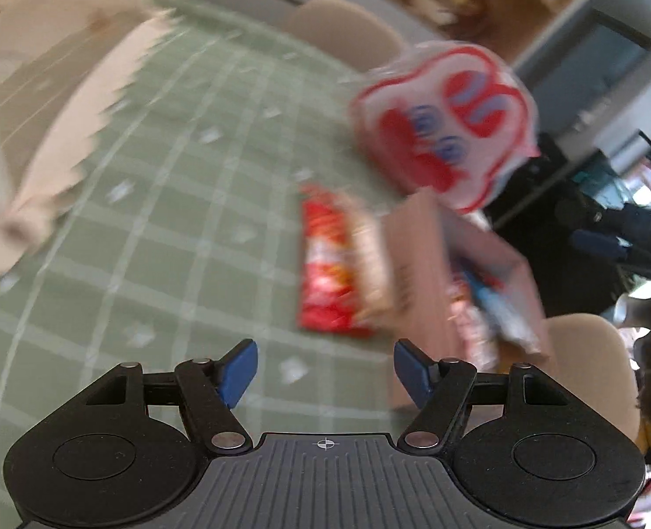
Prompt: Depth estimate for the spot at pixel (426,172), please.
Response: 37.2 cm

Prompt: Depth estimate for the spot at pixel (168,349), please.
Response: 16.9 cm

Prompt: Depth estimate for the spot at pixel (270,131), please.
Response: 33.1 cm

